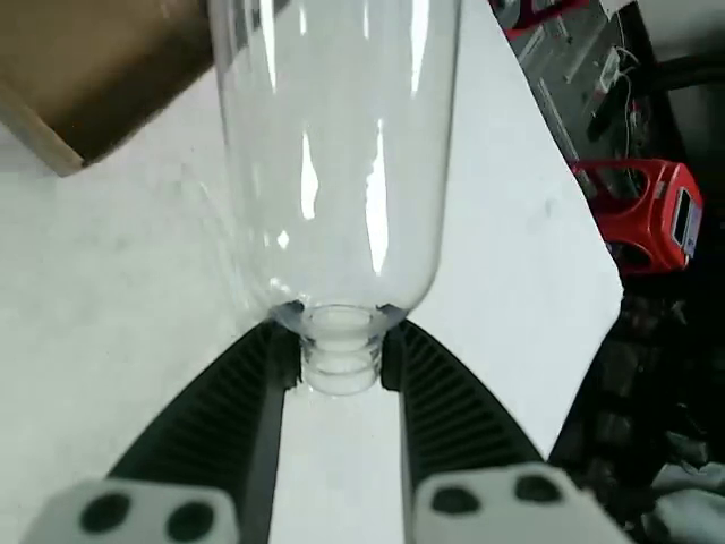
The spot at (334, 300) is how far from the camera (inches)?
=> 4.5 inches
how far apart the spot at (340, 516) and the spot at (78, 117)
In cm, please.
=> 32.0 centimeters
